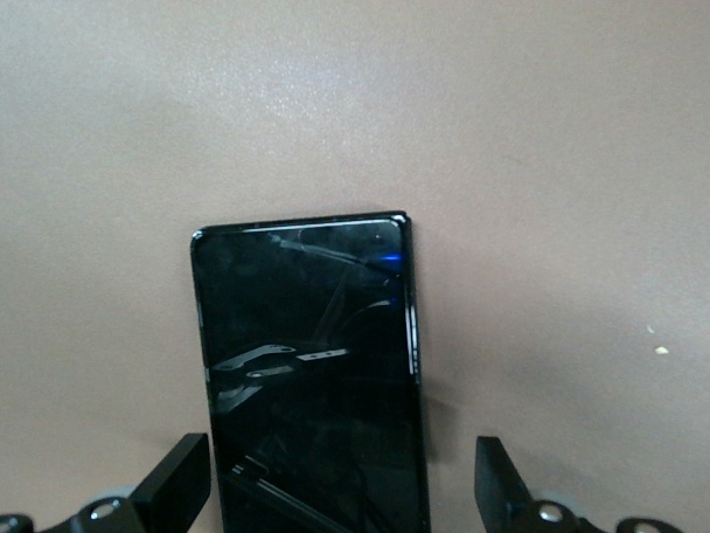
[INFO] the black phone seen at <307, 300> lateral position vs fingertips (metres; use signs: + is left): +0.012
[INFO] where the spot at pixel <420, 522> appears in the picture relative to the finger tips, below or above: below
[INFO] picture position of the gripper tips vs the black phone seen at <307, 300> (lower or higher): lower
